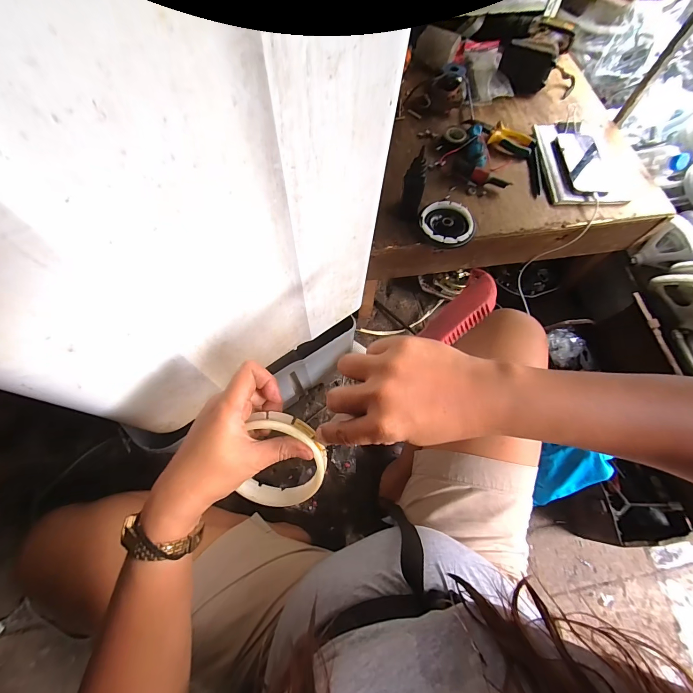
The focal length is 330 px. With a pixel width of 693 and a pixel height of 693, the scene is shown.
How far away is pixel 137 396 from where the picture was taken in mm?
355

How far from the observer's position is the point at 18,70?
0.14 metres

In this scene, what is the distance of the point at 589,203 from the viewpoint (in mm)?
641

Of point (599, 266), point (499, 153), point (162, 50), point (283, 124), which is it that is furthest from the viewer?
point (599, 266)

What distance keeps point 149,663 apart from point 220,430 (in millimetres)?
165

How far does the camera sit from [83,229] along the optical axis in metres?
0.20

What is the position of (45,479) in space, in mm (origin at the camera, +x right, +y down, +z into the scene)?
(-693, 305, 751)

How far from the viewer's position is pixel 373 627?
0.28 meters

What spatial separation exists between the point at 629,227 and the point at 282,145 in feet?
2.44

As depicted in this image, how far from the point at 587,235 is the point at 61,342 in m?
0.87

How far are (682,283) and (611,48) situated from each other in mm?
668

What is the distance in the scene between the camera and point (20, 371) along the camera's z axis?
24.1cm

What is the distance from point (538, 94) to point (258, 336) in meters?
0.89

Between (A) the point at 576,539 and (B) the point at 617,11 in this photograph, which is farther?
(B) the point at 617,11

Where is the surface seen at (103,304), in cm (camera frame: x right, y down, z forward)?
(-18.1, -3.1, 24.3)

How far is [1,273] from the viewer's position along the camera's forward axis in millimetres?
180

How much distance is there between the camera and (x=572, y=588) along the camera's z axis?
68.8 centimetres

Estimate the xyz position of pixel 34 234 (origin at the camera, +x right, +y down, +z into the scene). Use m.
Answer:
(-0.172, -0.061, 0.180)

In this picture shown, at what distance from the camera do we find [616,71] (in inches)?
33.12

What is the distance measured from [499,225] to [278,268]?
49.0 centimetres

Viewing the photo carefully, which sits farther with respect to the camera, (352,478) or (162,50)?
(352,478)

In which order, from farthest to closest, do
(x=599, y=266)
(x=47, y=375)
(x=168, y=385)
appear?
(x=599, y=266) > (x=168, y=385) > (x=47, y=375)

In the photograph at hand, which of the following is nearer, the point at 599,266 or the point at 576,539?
the point at 576,539
